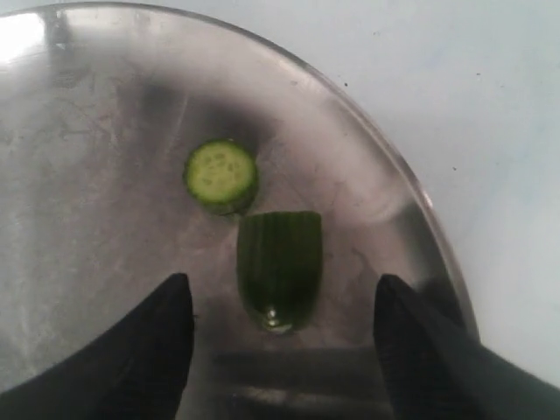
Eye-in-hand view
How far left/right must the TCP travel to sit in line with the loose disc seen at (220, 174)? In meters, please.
0.020 m to the left
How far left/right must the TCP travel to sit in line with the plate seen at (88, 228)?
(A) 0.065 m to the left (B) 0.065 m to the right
A
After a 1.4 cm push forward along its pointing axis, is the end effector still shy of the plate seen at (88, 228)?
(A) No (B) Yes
B
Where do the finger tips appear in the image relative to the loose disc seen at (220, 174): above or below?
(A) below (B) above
A
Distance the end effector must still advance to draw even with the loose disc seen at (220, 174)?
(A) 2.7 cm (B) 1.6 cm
A
